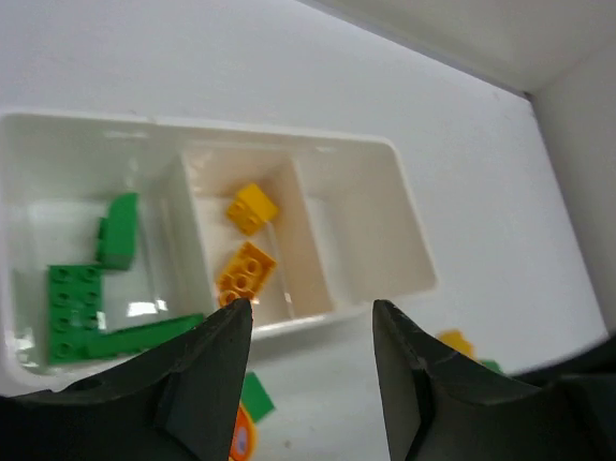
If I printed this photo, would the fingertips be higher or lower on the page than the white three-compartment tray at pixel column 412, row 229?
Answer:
lower
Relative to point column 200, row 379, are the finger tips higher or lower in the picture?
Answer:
higher
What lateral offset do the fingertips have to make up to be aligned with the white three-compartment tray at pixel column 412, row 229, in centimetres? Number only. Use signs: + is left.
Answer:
-7.2
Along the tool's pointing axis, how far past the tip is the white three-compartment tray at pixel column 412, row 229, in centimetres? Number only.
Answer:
15.8
